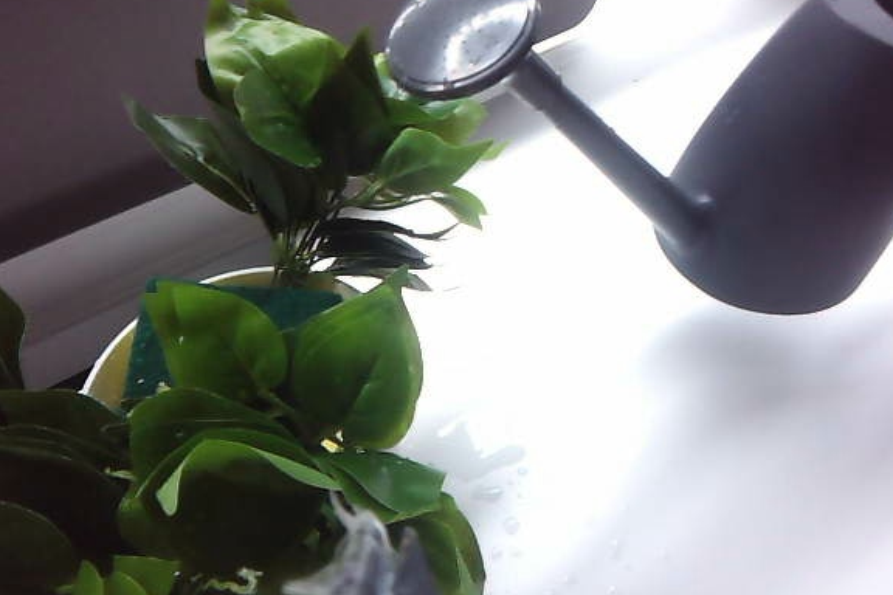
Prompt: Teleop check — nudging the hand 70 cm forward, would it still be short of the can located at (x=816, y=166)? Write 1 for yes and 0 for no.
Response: 0

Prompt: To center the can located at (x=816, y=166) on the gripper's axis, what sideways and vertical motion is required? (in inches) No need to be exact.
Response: 8 in to the right, 2 in down

